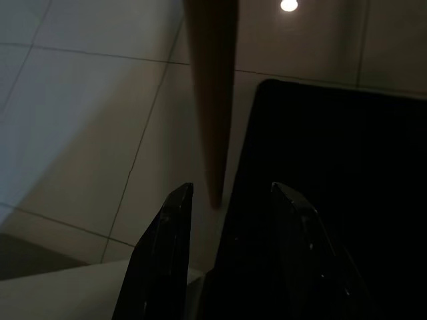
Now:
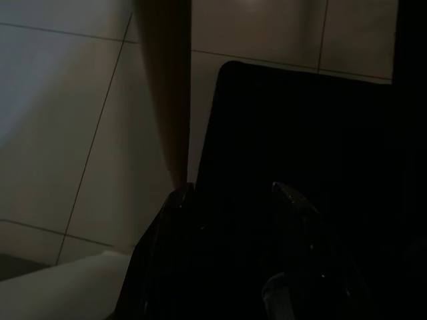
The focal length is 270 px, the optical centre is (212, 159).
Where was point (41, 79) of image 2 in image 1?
[95, 97]
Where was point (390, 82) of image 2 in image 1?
out of view
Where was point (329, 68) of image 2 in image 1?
[369, 84]
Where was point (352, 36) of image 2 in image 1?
[394, 52]
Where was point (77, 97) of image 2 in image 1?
[125, 113]
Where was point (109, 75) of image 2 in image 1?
[154, 93]
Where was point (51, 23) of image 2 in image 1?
[106, 47]
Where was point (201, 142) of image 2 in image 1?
[237, 156]
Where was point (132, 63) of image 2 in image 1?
[175, 81]
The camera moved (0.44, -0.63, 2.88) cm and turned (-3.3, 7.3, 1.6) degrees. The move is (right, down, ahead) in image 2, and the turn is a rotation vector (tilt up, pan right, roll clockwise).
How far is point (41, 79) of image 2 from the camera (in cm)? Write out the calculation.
In image 1: (95, 97)
Lens distortion: small
Corrected for the turn = (95, 97) rotated by (3.3, -7.3, -1.6) degrees = (47, 80)
Parallax in x = 47 - 41 = 6 px, too small to triangulate
Depth ~ 83.8 cm
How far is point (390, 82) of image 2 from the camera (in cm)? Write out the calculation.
In image 1: out of view, so can't triangulate
Depth ~ 77.3 cm
